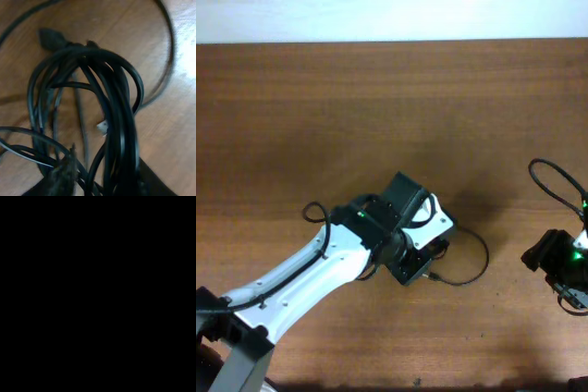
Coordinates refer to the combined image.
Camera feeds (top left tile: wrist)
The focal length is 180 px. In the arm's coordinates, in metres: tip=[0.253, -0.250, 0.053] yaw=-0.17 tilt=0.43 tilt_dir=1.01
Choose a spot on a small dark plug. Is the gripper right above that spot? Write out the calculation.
Small dark plug: at (48, 38)
Going straight down, the gripper lands at: (103, 158)
Offset right in the image: about -0.037 m
Offset up in the image: about 0.079 m
Image right, in the arm's axes = (cos(yaw), sin(yaw)) = (cos(-0.17), sin(-0.17)) = (0.986, -0.169)
Image up, in the arm's axes = (-sin(yaw), cos(yaw)) = (0.169, 0.986)
Move = offset right * image right + offset up * image up = -0.037 * (0.986, -0.169) + 0.079 * (0.169, 0.986) = (-0.023, 0.084) m
New position = tip + move = (0.253, -0.250) + (-0.023, 0.084) = (0.230, -0.166) m
Distance to move = sqrt((-0.023)^2 + 0.084^2) = 0.087 m
Lined up (within 0.02 m)? 0.087 >= 0.02, so no
